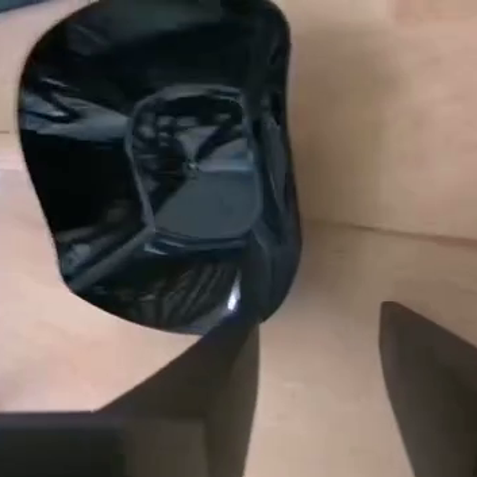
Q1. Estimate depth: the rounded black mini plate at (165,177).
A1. 10.3 cm

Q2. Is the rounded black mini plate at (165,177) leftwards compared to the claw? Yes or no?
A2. yes

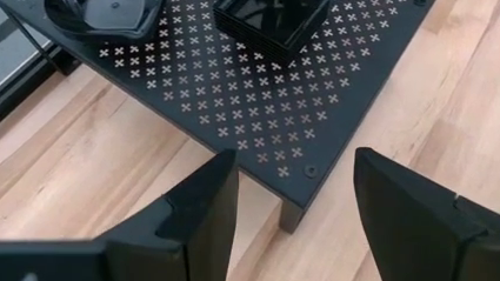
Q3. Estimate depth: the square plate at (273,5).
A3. 27.2 cm

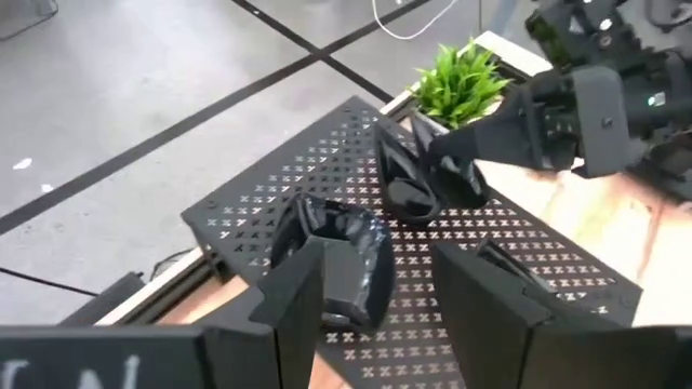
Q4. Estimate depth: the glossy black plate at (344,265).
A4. 25.6 cm

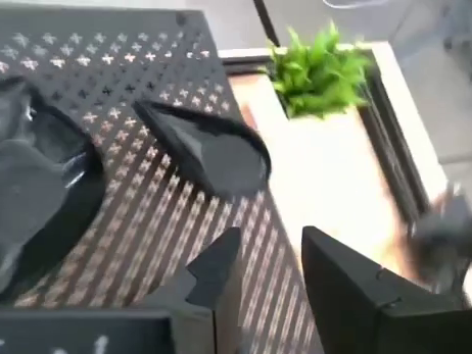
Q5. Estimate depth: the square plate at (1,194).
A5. 16.0 cm

